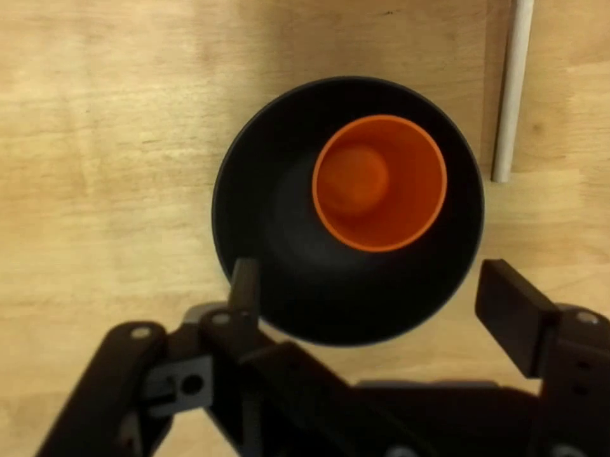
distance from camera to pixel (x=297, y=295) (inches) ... 13.6
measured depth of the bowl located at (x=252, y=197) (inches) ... 13.3
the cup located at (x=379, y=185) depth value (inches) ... 13.5
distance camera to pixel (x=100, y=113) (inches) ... 13.3
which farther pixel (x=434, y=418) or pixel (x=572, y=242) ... pixel (x=572, y=242)
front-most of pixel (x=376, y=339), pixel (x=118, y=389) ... pixel (x=118, y=389)
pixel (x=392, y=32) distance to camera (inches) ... 13.5
